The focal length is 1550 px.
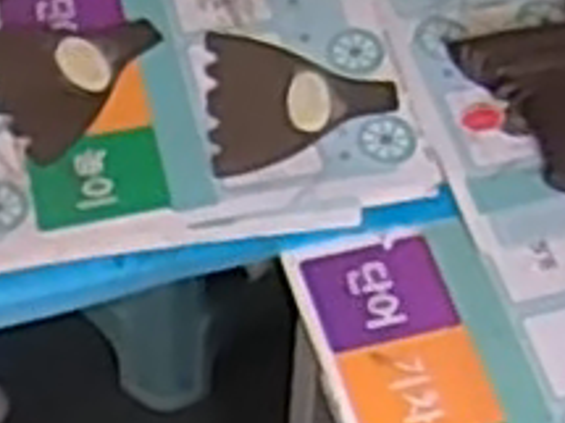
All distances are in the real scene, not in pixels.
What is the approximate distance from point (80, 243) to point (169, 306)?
68.7cm

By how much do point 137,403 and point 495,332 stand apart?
0.797 meters

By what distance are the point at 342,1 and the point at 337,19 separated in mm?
17

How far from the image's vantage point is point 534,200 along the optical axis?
3.305 feet

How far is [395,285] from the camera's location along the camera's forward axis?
0.969m

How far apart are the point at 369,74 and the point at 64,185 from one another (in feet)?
0.721

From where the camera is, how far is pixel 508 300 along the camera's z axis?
0.973 metres

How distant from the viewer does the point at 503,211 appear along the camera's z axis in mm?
1003

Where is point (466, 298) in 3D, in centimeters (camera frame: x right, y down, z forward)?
(11.5, 5.4, 97.0)

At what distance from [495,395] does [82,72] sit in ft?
1.155

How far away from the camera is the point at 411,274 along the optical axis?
0.974 m

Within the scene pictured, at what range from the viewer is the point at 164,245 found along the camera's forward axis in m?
0.982

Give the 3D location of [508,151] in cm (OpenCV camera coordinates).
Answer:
(15.0, -4.0, 102.8)

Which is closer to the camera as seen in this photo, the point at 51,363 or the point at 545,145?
the point at 545,145

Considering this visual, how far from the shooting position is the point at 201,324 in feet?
5.403

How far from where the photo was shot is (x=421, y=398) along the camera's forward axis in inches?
36.60

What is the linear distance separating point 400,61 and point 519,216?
141 mm

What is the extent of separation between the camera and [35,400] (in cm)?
169.3

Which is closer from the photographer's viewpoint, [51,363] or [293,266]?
[293,266]

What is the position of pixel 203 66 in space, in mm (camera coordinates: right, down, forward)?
(-53, -98, 1054)
